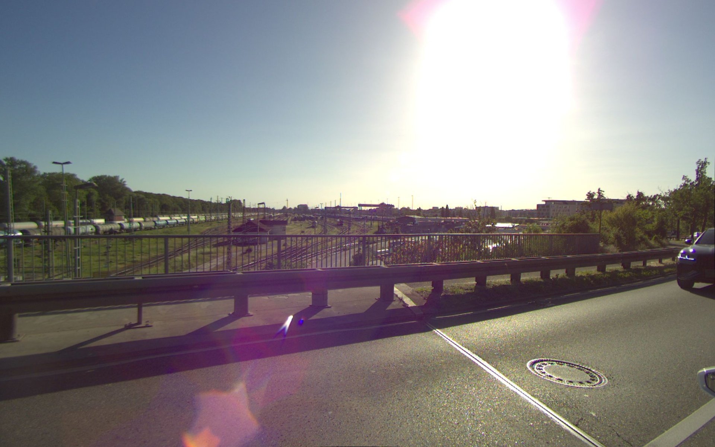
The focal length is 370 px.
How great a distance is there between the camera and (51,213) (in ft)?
108

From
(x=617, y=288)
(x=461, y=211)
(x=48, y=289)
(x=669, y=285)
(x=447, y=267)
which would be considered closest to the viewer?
(x=48, y=289)

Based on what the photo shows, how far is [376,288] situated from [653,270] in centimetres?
1106

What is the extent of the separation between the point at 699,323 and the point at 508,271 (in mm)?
3693

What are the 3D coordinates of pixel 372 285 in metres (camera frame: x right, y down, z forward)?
(0.25, 1.20, 7.75)

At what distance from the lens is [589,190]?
48739 millimetres

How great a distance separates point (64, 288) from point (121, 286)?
1.86 feet

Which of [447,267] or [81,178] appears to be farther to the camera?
[81,178]

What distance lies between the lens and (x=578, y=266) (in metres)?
12.5

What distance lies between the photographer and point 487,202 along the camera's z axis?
68.1ft

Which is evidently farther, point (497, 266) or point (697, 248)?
point (697, 248)

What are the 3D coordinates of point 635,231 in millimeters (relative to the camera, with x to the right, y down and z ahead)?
(21546, 396, 28745)

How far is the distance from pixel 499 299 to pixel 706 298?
471cm

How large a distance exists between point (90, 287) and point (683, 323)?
8.72m

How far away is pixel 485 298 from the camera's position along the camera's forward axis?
7412mm

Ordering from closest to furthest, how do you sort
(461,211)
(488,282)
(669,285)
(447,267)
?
(447,267) < (488,282) < (669,285) < (461,211)

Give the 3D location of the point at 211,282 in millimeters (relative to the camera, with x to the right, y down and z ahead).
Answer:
(-2092, 762, 5148)

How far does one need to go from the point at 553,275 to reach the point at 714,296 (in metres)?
3.19

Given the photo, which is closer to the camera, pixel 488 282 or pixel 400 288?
pixel 400 288

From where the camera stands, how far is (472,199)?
2211cm

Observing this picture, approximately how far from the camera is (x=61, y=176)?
81.6 ft

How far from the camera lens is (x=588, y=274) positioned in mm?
10245

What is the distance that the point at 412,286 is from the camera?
778cm
